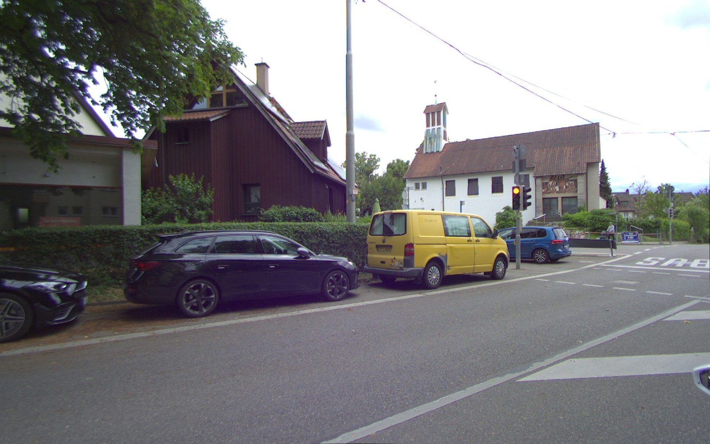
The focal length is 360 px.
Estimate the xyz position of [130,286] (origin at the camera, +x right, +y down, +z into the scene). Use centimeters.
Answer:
(-359, 94, 575)

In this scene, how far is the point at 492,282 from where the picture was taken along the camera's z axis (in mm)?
9603

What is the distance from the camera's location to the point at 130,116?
8302 millimetres

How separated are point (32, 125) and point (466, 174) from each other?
1956 inches

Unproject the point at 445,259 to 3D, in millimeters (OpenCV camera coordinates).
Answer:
(2263, 876, 9389)

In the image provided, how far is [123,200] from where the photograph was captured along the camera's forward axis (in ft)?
39.6

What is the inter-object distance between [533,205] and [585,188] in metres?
6.04

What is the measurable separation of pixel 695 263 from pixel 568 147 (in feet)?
121

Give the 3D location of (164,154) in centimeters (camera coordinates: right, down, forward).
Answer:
(-836, -294, 1576)

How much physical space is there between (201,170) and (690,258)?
2098 centimetres

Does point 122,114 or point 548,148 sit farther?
point 548,148

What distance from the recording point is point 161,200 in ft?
46.9

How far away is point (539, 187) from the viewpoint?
45020 millimetres

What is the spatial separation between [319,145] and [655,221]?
4144 centimetres

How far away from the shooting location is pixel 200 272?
6.28m

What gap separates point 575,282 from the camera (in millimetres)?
9633

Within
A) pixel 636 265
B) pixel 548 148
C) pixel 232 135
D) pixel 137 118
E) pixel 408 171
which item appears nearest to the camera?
pixel 137 118

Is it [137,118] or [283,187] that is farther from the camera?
[283,187]

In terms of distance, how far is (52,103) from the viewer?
7.84 meters

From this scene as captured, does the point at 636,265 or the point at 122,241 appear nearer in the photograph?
the point at 122,241

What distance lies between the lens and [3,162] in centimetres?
1075

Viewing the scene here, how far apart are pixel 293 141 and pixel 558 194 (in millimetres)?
39305

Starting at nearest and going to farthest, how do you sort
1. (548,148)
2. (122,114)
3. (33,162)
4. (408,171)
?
(122,114) < (33,162) < (548,148) < (408,171)
